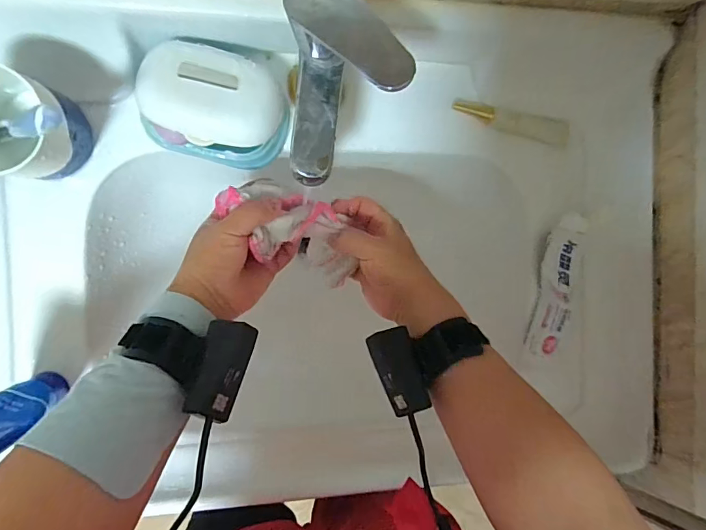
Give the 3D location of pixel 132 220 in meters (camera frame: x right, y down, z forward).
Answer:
(-0.240, -0.048, 0.493)

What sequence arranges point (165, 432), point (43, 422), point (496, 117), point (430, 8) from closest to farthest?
1. point (43, 422)
2. point (165, 432)
3. point (430, 8)
4. point (496, 117)

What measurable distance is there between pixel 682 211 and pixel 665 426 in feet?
0.757

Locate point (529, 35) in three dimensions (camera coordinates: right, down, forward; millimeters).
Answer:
(184, -237, 460)

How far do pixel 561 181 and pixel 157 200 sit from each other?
0.461m

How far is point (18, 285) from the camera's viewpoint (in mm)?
434

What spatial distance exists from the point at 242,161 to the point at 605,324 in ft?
1.427

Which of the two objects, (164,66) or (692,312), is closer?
(164,66)

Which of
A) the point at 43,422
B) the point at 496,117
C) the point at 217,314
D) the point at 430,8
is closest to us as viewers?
the point at 43,422

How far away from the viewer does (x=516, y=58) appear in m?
0.475

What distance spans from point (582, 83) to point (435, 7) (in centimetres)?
19.1

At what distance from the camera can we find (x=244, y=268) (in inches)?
15.75

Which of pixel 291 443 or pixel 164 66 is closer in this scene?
pixel 164 66

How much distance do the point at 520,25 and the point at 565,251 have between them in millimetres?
241

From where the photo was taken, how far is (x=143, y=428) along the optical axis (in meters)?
0.305

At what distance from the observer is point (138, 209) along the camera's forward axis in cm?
49.7

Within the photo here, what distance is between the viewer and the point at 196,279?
1.208 feet

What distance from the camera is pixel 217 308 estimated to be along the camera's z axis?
0.372 meters

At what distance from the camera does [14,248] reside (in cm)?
43.2

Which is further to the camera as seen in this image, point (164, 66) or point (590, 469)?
point (164, 66)

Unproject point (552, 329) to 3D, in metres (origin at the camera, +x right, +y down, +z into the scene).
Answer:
(0.223, 0.072, 0.494)

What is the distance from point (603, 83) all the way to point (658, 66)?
53 mm

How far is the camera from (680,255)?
45.4cm
